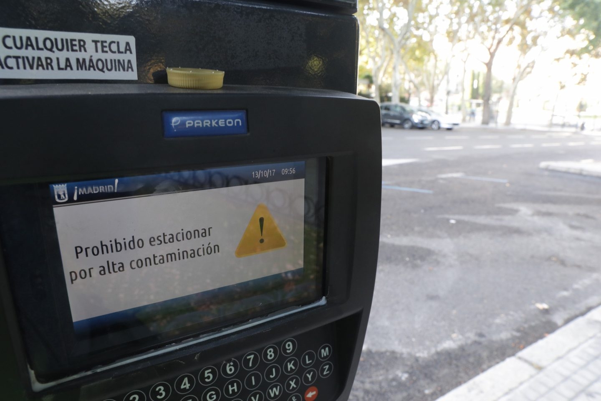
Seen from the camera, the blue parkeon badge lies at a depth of 0.424m.
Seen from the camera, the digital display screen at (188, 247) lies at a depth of 0.464m.
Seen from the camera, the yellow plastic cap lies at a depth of 0.426m.
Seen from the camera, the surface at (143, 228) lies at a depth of 0.444m.
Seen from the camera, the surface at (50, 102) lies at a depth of 0.380m.
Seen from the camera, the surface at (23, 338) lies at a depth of 0.408m.
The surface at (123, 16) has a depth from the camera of 0.431m.
